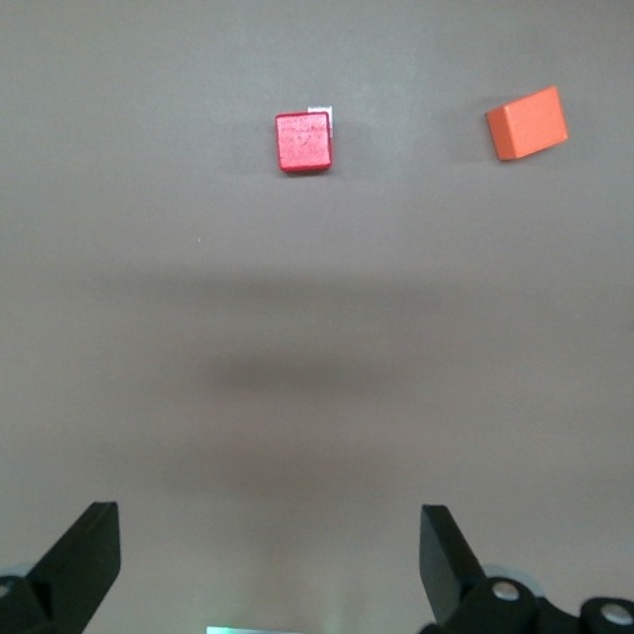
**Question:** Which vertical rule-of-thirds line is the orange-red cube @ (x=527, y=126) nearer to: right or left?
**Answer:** right

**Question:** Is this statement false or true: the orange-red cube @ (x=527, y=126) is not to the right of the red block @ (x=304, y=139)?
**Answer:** false

